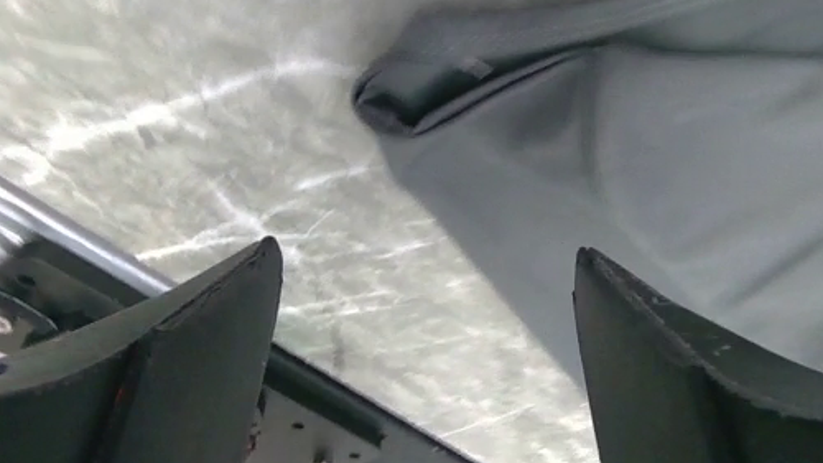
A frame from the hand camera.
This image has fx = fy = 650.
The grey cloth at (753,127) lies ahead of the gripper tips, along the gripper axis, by 6.9 cm.
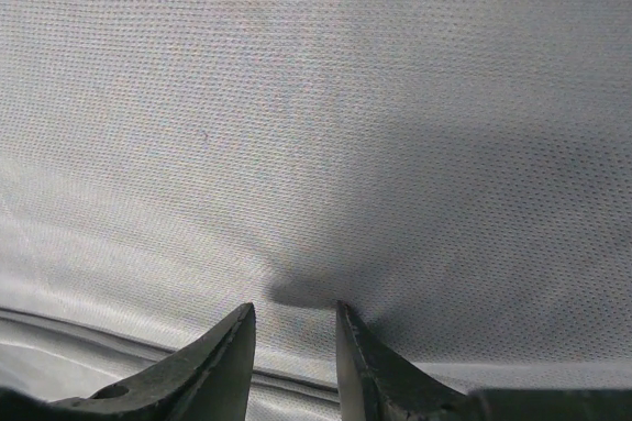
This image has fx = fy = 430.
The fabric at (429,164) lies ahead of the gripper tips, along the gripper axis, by 0.9 cm.
